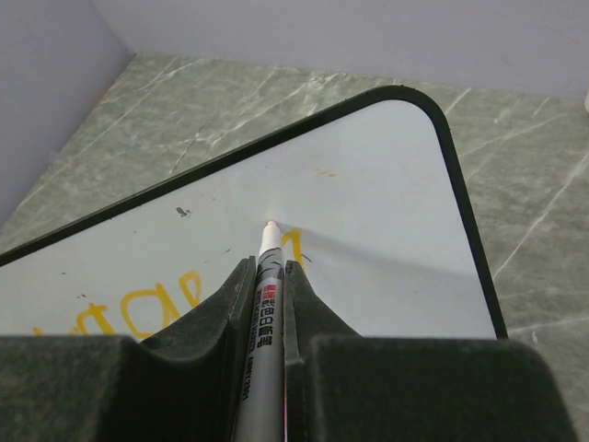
The real-world distance between the grey marker at (265, 313) and the whiteboard at (368, 184) is approximately 3.4 inches.
The range from the camera to the fresh orange stroke at (296, 240) is 7.3 inches.
The depth of the whiteboard at (368, 184) is 6.9 inches.
